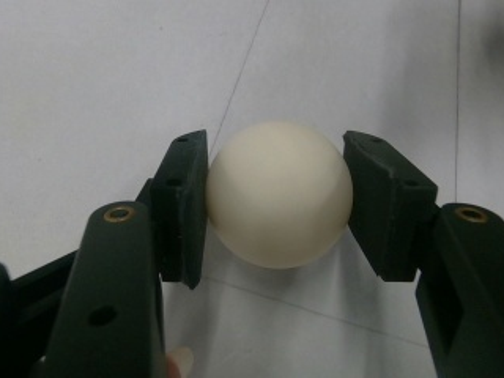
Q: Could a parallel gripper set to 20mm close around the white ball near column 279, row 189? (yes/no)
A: No
